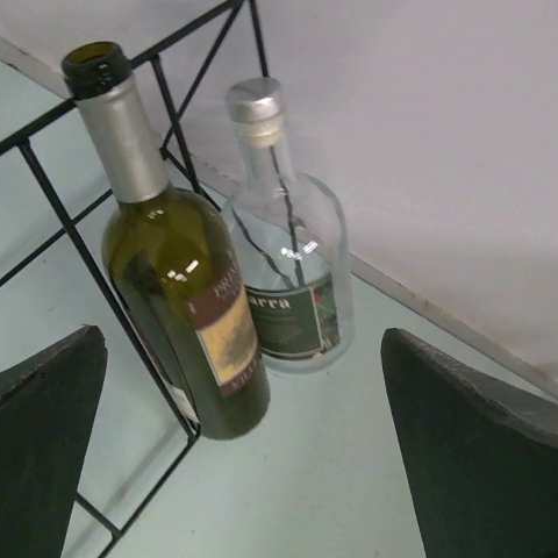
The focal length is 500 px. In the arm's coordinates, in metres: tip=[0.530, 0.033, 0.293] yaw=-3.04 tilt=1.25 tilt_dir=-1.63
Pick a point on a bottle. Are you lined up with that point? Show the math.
Bottle: at (169, 258)
Going straight down, the gripper lands at: (91, 410)
Offset right in the picture: about 0.008 m
Offset up in the picture: about 0.066 m
Picture right, in the arm's axes = (cos(yaw), sin(yaw)) = (cos(-3.04), sin(-3.04)) = (-0.995, -0.101)
Picture up, in the arm's axes = (-sin(yaw), cos(yaw)) = (0.101, -0.995)
Move = offset right * picture right + offset up * picture up = 0.008 * (-0.995, -0.101) + 0.066 * (0.101, -0.995) = (-0.001, -0.066) m
Target = tip + move = (0.530, 0.033) + (-0.001, -0.066) = (0.529, -0.033) m
Distance to move = sqrt((-0.001)^2 + (-0.066)^2) = 0.066 m
Lined up (within 0.02 m)? 0.066 >= 0.02, so no
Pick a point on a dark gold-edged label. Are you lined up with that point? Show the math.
Dark gold-edged label: at (220, 307)
Going straight down, the gripper lands at: (91, 410)
Offset right in the picture: about 0.043 m
Offset up in the picture: about 0.047 m
Picture right, in the arm's axes = (cos(yaw), sin(yaw)) = (cos(-3.04), sin(-3.04)) = (-0.995, -0.101)
Picture up, in the arm's axes = (-sin(yaw), cos(yaw)) = (0.101, -0.995)
Move = offset right * picture right + offset up * picture up = 0.043 * (-0.995, -0.101) + 0.047 * (0.101, -0.995) = (-0.038, -0.051) m
Target = tip + move = (0.530, 0.033) + (-0.038, -0.051) = (0.492, -0.018) m
Distance to move = sqrt((-0.038)^2 + (-0.051)^2) = 0.064 m
Lined up (within 0.02 m)? 0.064 >= 0.02, so no
